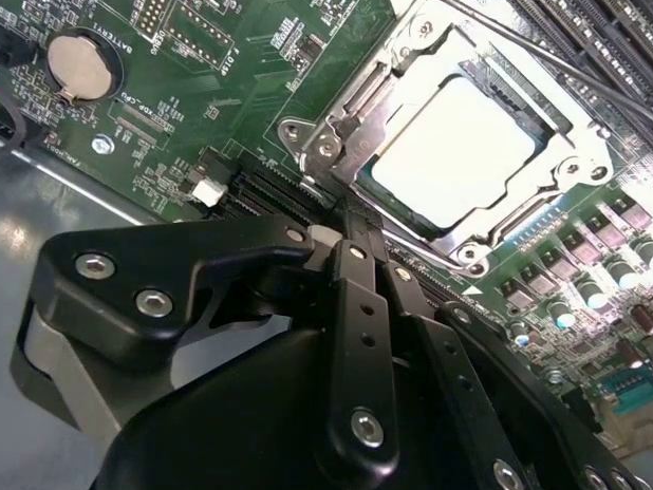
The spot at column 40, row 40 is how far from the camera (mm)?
Approximately 135 mm.
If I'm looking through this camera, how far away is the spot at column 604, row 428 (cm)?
The camera is 20.6 cm from the spot at column 604, row 428.
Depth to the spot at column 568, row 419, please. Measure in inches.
It's roughly 3.7 in from the lens.
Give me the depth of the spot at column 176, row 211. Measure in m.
I'd estimate 0.170 m.
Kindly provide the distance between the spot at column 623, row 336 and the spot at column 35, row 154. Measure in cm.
Close to 26.3 cm.
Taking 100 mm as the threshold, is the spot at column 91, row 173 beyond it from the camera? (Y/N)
Y
